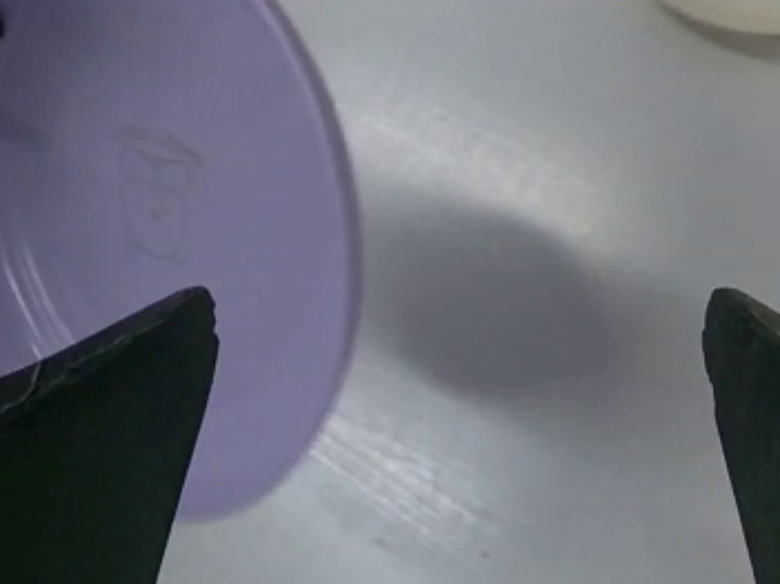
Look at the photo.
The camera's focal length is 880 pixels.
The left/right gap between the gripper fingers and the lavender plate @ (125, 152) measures 0.117 m to the left.
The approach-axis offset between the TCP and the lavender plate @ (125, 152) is 0.117 m.
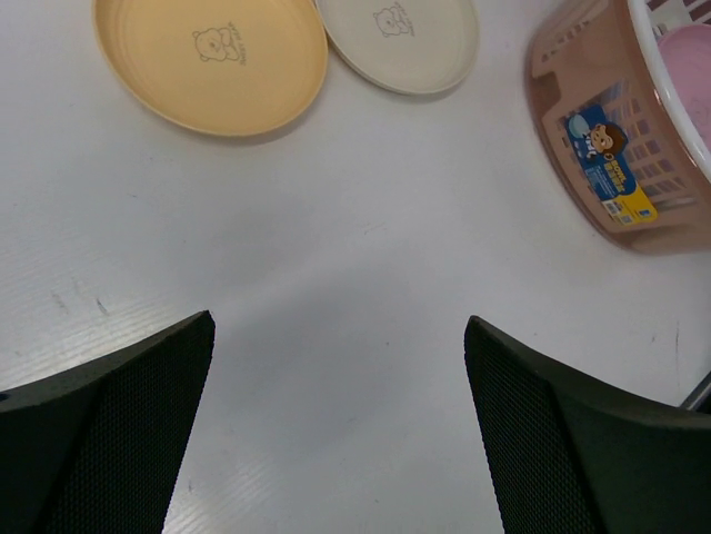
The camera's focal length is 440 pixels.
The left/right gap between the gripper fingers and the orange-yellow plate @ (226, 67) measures 0.116 m to the left.
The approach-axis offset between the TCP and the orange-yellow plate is 0.313 m.
